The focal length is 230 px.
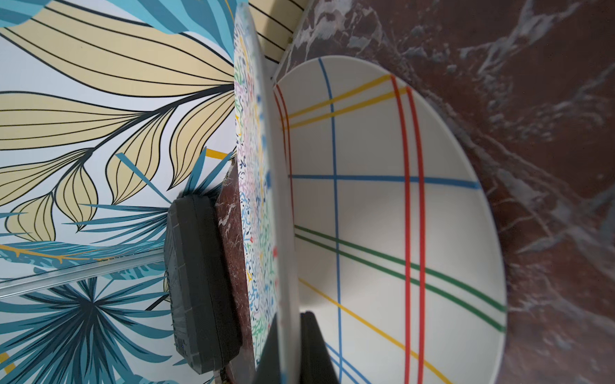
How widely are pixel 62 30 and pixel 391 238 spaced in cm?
27.4

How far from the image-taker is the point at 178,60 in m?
0.217

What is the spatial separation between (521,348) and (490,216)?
0.172 ft

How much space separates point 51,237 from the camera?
420 millimetres

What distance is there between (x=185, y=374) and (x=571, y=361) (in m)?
0.833

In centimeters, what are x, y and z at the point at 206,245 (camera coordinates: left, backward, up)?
(18.1, -40.9, -9.0)

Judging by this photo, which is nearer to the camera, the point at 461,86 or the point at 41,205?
the point at 461,86

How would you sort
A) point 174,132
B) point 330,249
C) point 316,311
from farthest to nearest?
point 174,132
point 316,311
point 330,249

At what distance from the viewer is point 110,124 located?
0.824 ft

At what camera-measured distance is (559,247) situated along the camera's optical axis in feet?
0.296

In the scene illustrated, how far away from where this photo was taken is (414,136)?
0.391ft

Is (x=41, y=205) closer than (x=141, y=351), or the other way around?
(x=41, y=205)

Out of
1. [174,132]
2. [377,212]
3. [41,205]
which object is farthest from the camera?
[41,205]

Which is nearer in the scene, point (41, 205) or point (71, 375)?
point (41, 205)

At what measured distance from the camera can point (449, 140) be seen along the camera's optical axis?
0.348ft

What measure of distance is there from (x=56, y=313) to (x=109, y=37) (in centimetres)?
73.8

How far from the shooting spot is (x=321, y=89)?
0.167 meters

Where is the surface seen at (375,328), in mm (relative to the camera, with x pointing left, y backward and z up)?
(-43, -155, -82)

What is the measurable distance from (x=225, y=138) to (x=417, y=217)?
0.293 metres

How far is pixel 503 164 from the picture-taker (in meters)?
0.100

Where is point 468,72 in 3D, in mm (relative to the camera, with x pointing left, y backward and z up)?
(-69, -106, 49)

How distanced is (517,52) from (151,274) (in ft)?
2.875

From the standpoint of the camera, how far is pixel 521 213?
97 mm
